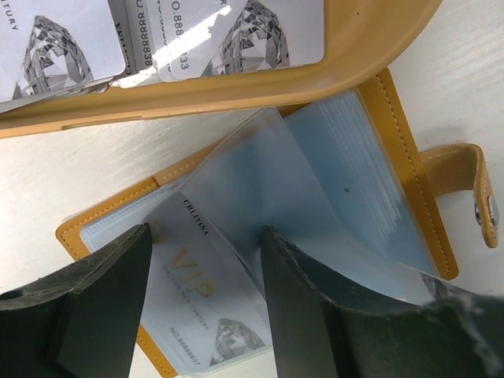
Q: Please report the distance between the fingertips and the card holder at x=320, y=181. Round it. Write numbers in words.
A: two inches
